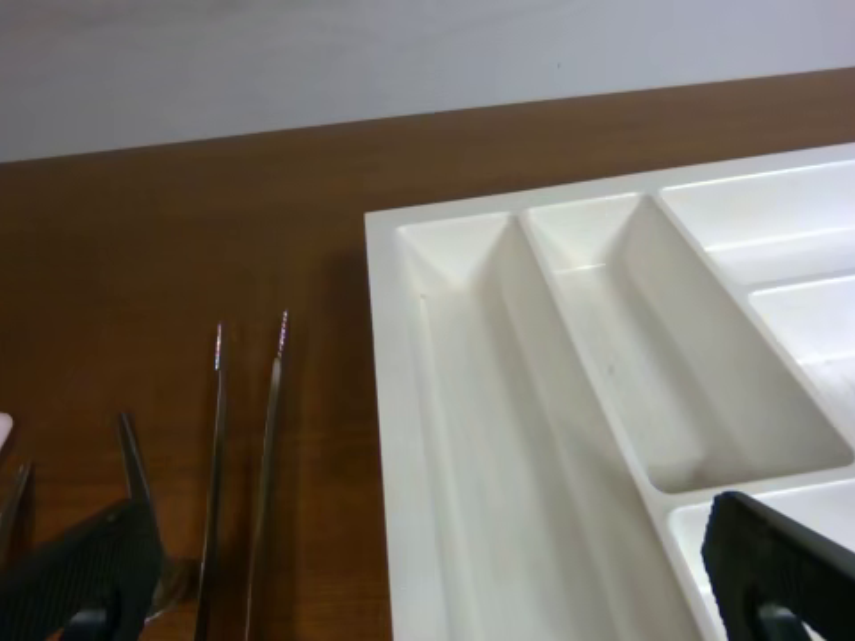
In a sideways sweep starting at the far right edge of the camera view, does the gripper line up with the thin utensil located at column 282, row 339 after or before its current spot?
after
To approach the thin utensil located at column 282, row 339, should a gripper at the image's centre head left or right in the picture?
left
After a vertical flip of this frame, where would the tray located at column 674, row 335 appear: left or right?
right
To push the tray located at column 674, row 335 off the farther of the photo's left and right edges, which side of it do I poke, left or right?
right
